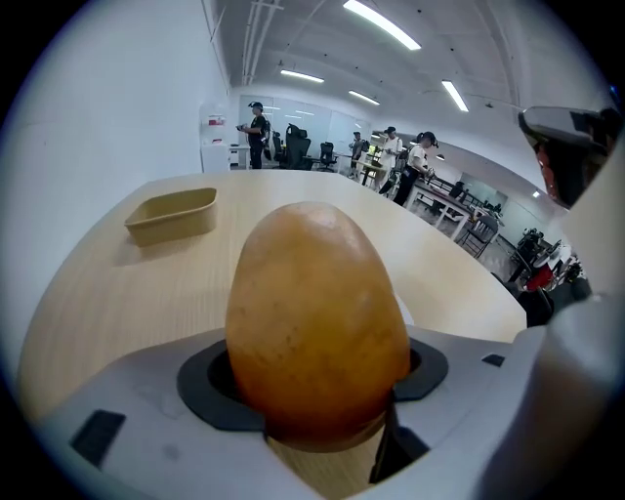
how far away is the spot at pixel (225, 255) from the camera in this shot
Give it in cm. Around 17.4 centimeters
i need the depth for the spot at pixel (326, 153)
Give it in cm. Around 416.0 centimeters
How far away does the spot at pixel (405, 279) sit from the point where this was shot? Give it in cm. Around 18.8 centimeters
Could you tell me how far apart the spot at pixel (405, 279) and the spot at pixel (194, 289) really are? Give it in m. Around 0.263 meters
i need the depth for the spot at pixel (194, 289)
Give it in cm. Around 12.7 centimeters
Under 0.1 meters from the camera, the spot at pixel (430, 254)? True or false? False
